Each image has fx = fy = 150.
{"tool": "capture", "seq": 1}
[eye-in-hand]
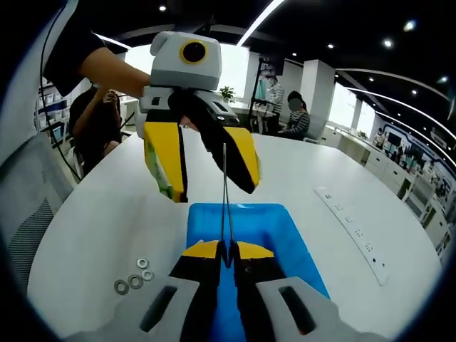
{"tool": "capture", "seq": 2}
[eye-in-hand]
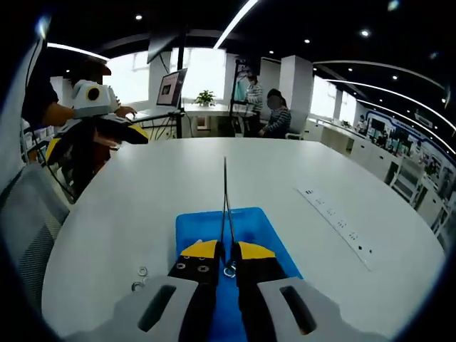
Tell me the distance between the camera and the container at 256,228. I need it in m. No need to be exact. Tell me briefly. 0.2 m, roughly.
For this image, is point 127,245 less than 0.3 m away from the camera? yes
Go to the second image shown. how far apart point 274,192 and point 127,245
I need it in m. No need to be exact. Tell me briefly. Roughly 0.3 m.
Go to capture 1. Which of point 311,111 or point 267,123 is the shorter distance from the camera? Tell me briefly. Point 267,123, by the look of it.
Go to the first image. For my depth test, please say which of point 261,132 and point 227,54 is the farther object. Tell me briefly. I think point 227,54.
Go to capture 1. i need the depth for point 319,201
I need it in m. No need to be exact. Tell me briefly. The depth is 0.3 m.
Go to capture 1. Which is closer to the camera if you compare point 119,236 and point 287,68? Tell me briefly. Point 119,236 sits closer.
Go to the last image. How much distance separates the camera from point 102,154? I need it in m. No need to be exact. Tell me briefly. About 0.6 m.
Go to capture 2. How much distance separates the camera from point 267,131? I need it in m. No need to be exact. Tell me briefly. That's 2.0 m.
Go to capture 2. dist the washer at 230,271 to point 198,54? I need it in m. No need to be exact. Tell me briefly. About 4.6 m apart.
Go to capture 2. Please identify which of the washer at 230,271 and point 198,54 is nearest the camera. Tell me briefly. The closer one is the washer at 230,271.
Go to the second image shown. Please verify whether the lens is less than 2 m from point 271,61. no
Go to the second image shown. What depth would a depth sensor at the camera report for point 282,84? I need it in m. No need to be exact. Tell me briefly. Point 282,84 sits about 3.6 m away.
